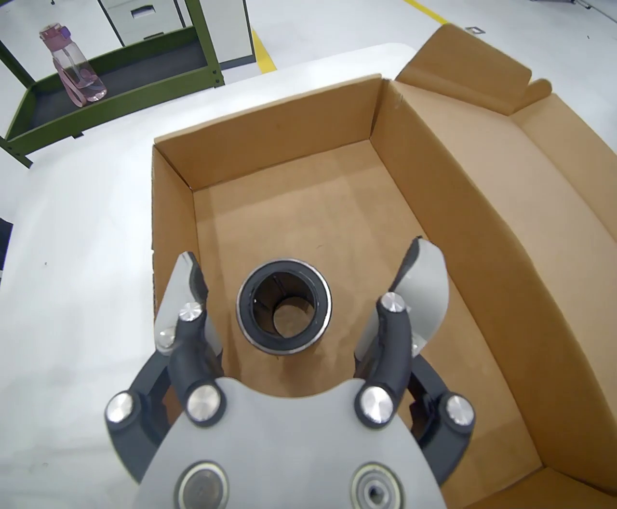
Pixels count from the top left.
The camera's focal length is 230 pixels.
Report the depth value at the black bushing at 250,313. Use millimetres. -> 118
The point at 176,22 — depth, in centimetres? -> 118.9
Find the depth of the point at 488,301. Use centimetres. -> 14.6
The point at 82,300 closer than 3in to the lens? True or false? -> False.
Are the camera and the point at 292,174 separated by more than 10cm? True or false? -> True.
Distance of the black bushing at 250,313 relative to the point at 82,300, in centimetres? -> 20.4
